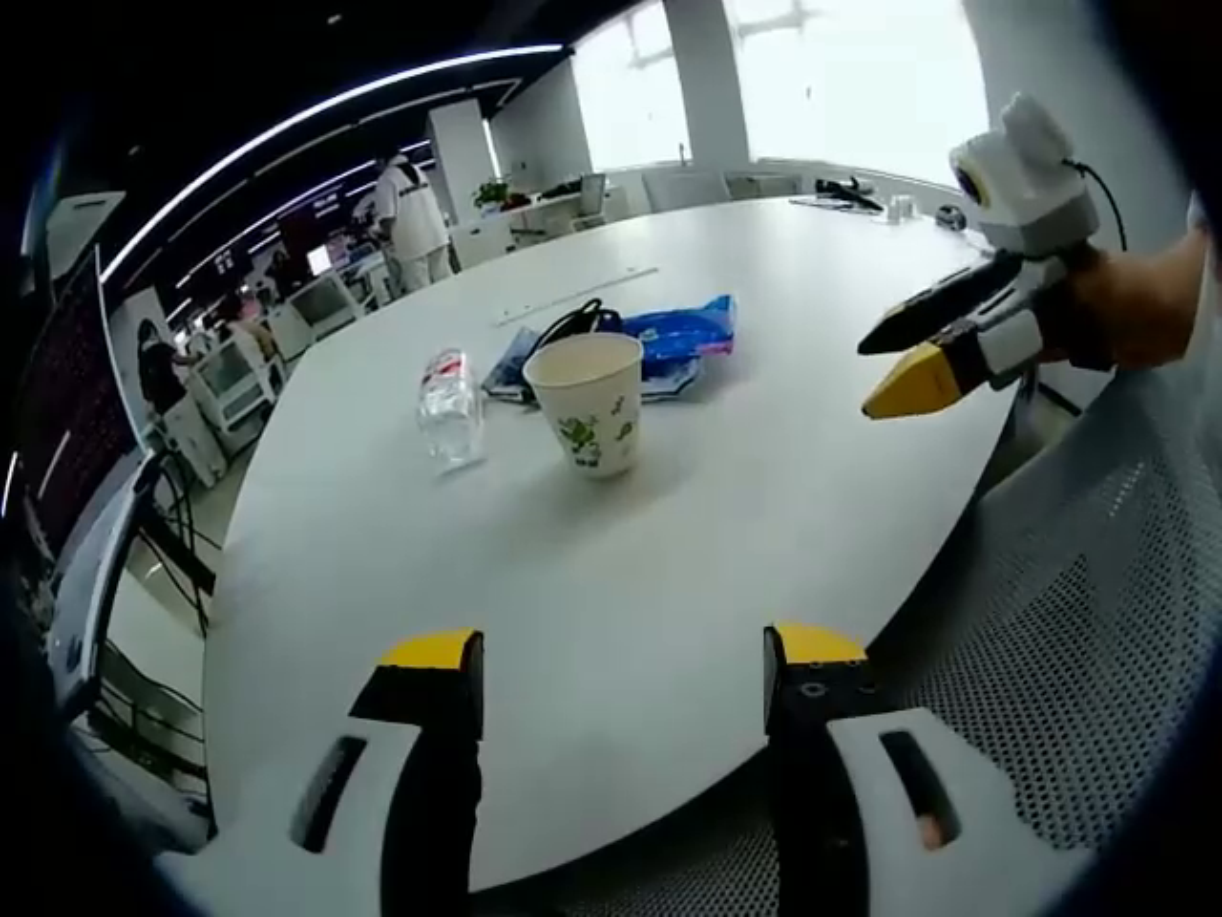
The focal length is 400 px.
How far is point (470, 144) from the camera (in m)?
4.23
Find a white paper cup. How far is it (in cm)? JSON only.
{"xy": [579, 386], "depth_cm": 22.0}
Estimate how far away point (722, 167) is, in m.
2.54
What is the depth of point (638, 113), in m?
2.93
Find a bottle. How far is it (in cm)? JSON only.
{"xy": [447, 411], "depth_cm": 29.2}
